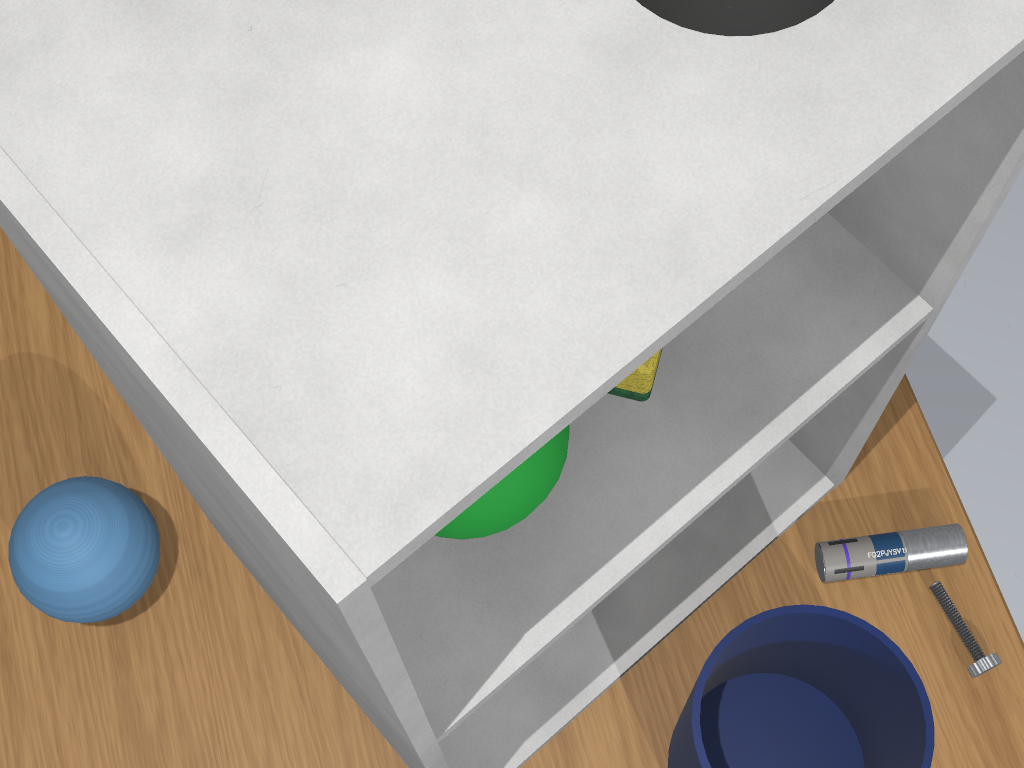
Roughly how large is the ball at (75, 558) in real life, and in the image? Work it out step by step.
Real size: about 6.2 cm
Endpoints: (31, 603), (137, 497)
Apparent size = sqrt((137 - 31)^2 + (603 - 497)^2) = 150 px
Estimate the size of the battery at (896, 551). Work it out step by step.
Real size: about 6.8 cm
Endpoints: (816, 563), (966, 542)
Apparent size = sqrt((966 - 816)^2 + (563 - 542)^2) = 151 px
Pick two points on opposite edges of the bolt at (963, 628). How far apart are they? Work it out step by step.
Real size: about 4.3 cm
Endpoints: (937, 582), (987, 670)
Apparent size = sqrt((987 - 937)^2 + (670 - 582)^2) = 101 px
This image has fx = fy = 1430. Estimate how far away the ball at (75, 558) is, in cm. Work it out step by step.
Depth = focal length * real size / apparent size = 1430 * 6.2 / 150 = 59.1 cm
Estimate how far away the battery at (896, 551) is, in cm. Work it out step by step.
Depth = focal length * real size / apparent size = 1430 * 6.8 / 151 = 64.4 cm
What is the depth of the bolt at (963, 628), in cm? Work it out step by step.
Depth = focal length * real size / apparent size = 1430 * 4.3 / 101 = 60.9 cm
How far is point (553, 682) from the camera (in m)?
0.63
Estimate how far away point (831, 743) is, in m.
0.62
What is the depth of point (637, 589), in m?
0.65
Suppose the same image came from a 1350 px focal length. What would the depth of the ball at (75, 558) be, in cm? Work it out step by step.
Depth = focal length * real size / apparent size = 1350 * 6.2 / 150 = 55.8 cm
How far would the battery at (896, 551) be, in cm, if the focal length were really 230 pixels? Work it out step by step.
Depth = focal length * real size / apparent size = 230 * 6.8 / 151 = 10.4 cm
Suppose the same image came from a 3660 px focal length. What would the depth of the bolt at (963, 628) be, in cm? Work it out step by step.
Depth = focal length * real size / apparent size = 3660 * 4.3 / 101 = 155.8 cm
